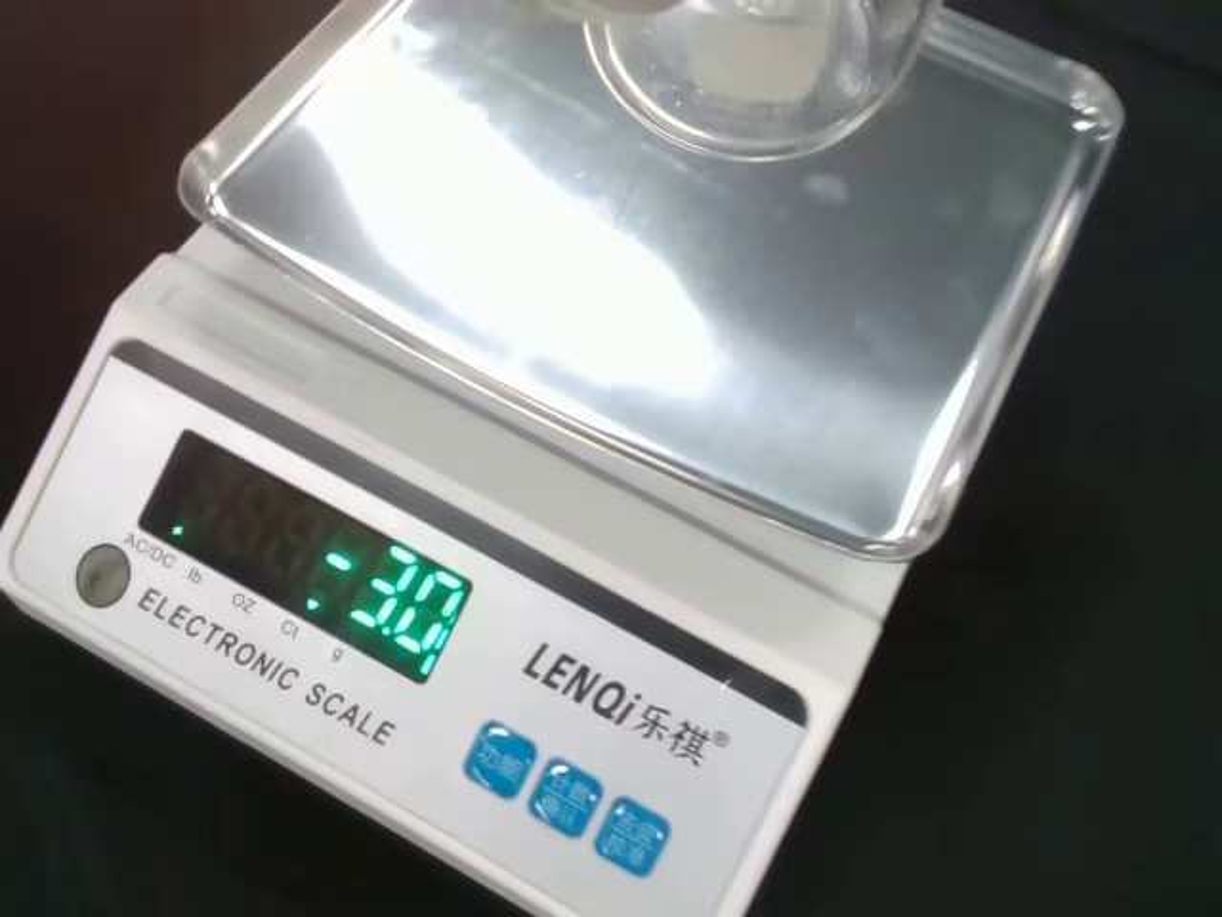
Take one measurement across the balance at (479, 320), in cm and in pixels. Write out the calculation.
Actual size: about 18.1 cm
Edge pixels: (186, 168), (922, 549)
Apparent size = sqrt((922 - 186)^2 + (549 - 168)^2) = 829 px
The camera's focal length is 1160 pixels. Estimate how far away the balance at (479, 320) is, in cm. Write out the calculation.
Depth = focal length * actual size / apparent size = 1160 * 18.1 / 829 = 25.3 cm
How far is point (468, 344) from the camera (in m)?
0.258
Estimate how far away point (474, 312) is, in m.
0.262
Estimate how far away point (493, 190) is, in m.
0.278
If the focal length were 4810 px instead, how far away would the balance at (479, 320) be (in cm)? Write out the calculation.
Depth = focal length * actual size / apparent size = 4810 * 18.1 / 829 = 105.0 cm
